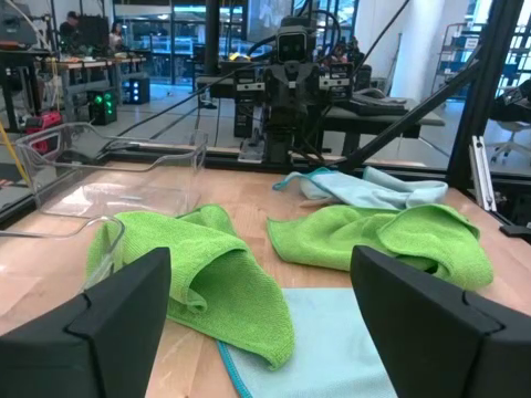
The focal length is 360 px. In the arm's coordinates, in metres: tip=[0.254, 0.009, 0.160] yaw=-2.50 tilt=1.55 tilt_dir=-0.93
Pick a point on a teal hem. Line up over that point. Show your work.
Teal hem: pixel (229, 364)
Going straight down, the gripper lands: below the picture
Offset right in the picture ~ -0.004 m
Offset up in the picture ~ 0.125 m
Picture right, in the arm's axes = (cos(yaw), sin(yaw)) = (cos(-2.50), sin(-2.50)) = (-0.801, -0.598)
Picture up, in the arm's axes = (-sin(yaw), cos(yaw)) = (0.598, -0.801)
Move = offset right * picture right + offset up * picture up = -0.004 * (-0.801, -0.598) + 0.125 * (0.598, -0.801) = (0.078, -0.098) m
Goal = tip + move = (0.254, 0.009) + (0.078, -0.098) = (0.332, -0.089) m
Length of the move = sqrt(0.078**2 + (-0.098)**2) = 0.125 m
Lined up before the move (within 0.02 m)? 0.125 >= 0.02, so no
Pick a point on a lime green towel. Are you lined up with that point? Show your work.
Lime green towel: pixel (425, 236)
Going straight down, the gripper lands: below the picture
Offset right in the picture ~ 0.220 m
Offset up in the picture ~ 0.274 m
Picture right, in the arm's axes = (cos(yaw), sin(yaw)) = (cos(-2.50), sin(-2.50)) = (-0.801, -0.598)
Picture up, in the arm's axes = (-sin(yaw), cos(yaw)) = (0.598, -0.801)
Move = offset right * picture right + offset up * picture up = 0.220 * (-0.801, -0.598) + 0.274 * (0.598, -0.801) = (-0.012, -0.351) m
Goal = tip + move = (0.254, 0.009) + (-0.012, -0.351) = (0.242, -0.342) m
Length of the move = sqrt((-0.012)**2 + (-0.351)**2) = 0.351 m
Lined up (within 0.02 m)? 0.351 >= 0.02, so no
